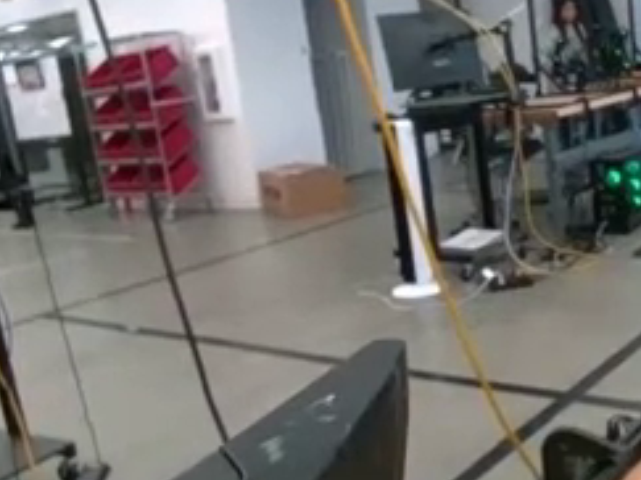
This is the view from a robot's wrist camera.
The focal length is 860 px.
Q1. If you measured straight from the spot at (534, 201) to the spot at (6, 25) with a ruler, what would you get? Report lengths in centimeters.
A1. 419.2

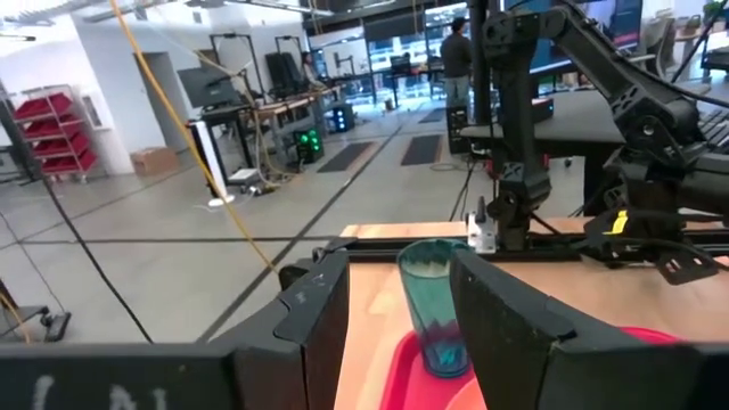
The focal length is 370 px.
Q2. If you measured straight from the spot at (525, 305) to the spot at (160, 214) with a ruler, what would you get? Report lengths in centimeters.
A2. 480.8

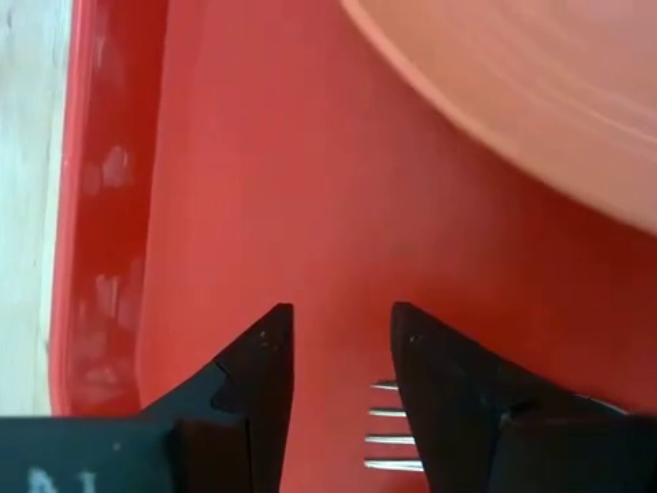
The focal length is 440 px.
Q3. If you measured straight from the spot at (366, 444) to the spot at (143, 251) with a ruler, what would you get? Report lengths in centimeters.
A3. 10.5

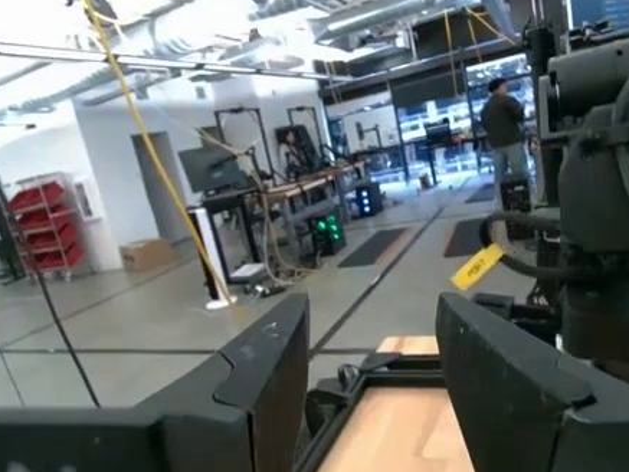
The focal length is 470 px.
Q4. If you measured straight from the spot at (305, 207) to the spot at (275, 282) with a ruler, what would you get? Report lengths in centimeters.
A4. 129.9

